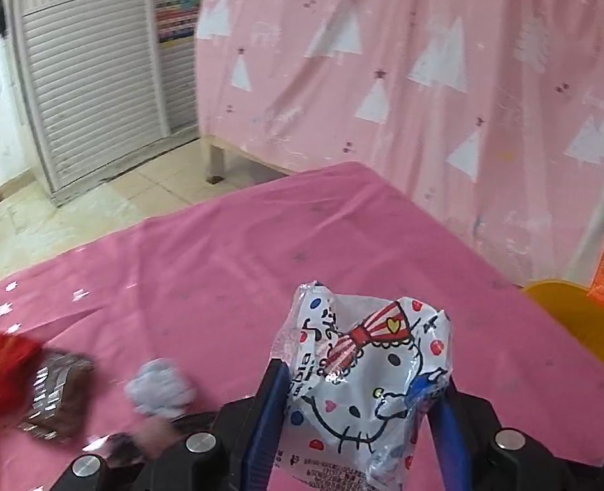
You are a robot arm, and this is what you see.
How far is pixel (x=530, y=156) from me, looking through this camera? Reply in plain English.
The distance from the camera to pixel (x=530, y=156) is 90.7 cm.
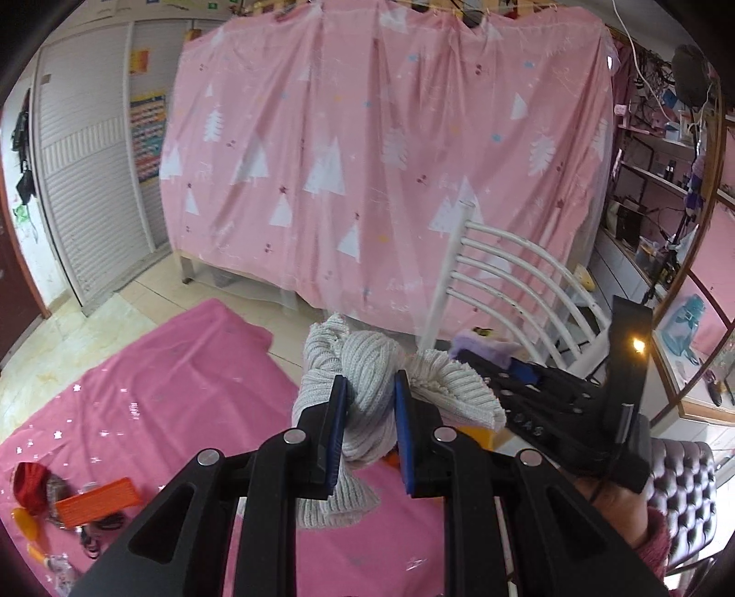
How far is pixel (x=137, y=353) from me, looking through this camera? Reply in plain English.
The distance from the camera to pixel (x=137, y=353) is 26.0 cm.
